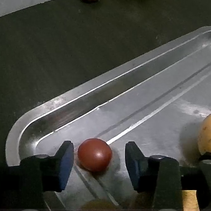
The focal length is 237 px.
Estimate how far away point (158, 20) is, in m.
0.278
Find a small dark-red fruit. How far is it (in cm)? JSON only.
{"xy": [94, 154], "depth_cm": 15.9}
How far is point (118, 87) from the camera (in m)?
0.204
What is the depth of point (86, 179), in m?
0.157
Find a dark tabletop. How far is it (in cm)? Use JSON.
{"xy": [2, 69], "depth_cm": 20.8}
